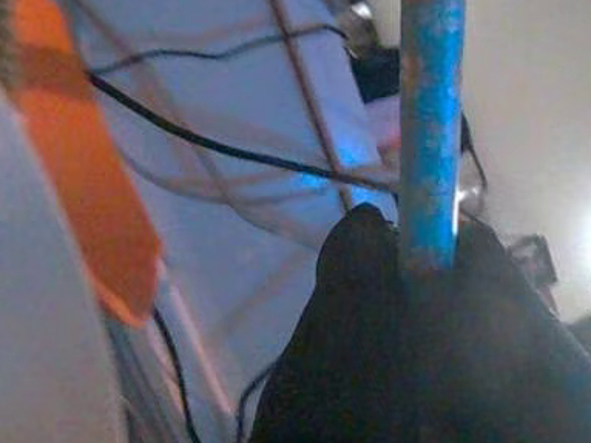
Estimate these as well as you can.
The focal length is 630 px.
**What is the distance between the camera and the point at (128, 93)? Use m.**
0.471 meters

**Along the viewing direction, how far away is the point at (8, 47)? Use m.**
0.192 meters

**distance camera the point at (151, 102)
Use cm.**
47.6 centimeters

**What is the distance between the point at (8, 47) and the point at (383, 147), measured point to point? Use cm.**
40.0 centimeters

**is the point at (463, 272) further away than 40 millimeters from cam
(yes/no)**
yes

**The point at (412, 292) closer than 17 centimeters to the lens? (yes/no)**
yes

